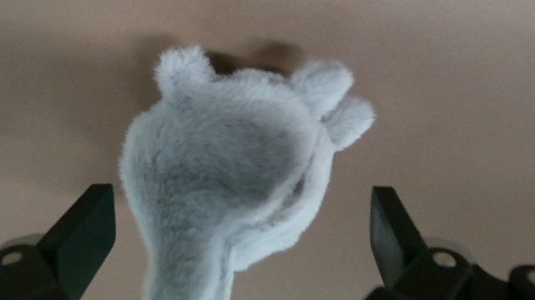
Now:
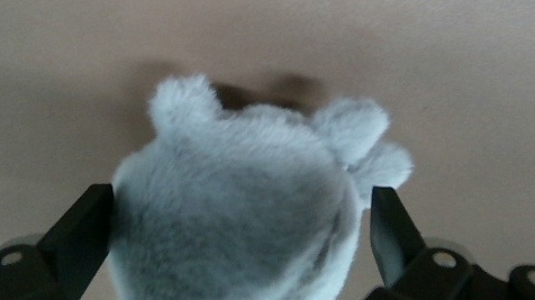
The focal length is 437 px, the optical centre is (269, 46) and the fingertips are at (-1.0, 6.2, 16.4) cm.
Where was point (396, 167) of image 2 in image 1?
[361, 117]
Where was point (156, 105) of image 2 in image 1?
[161, 71]
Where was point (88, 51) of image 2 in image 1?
[104, 23]
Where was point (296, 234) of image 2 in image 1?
[279, 168]
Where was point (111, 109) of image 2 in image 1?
[123, 73]
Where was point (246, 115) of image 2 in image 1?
[235, 77]
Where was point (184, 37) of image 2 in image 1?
[186, 12]
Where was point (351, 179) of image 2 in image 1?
[323, 127]
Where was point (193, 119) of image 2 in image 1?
[192, 82]
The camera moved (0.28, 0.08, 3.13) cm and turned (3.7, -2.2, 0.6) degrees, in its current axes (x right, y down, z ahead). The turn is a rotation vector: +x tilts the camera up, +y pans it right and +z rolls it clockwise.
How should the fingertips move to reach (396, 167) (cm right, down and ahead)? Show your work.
In image 1: (361, 117)
Lens distortion: small, but there's too little parallax to triangulate reliably
Estimated depth ≈ 16.6 cm
Right of the camera = (x - centre x) * depth / focal length = (396 - 269) * 16.6 / 437 = 4.8 cm
Down from the camera = (y - centre y) * depth / focal length = (167 - 46) * 16.6 / 437 = 4.6 cm
From the fingertips = (right, down, depth) - fingertips = (4.8, 4.6, 16.6) - (-1.0, 6.2, 16.4) = (5.8, -1.6, 0.2) cm
Would the fingertips close on that exact spot? no
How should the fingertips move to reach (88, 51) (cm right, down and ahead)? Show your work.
In image 1: (104, 23)
Lens distortion: small
Corrected for the turn = (104, 23) rotated by (-3.7, 2.2, -0.6) degrees = (123, 53)
Shift in x = 123 - 88 = 35 px
Pixels from centre = 123 - 269 = -146 px
Depth = (focal length * move right - pixels from centre * move ahead) / shift = (437 * 0.28 - (-146) * 3.13) / 35 = (122.36 - (-456.98)) / 35 = 579.34 / 35 = 16.6 cm
Right of the camera = (x - centre x) * depth / focal length = (88 - 269) * 16.6 / 437 = -6.9 cm
Down from the camera = (y - centre y) * depth / focal length = (51 - 46) * 16.6 / 437 = 0.2 cm
From the fingertips = (right, down, depth) - fingertips = (-6.9, 0.2, 16.6) - (-1.0, 6.2, 16.4) = (-5.9, -6.0, 0.2) cm
Would the fingertips close on that exact spot? no
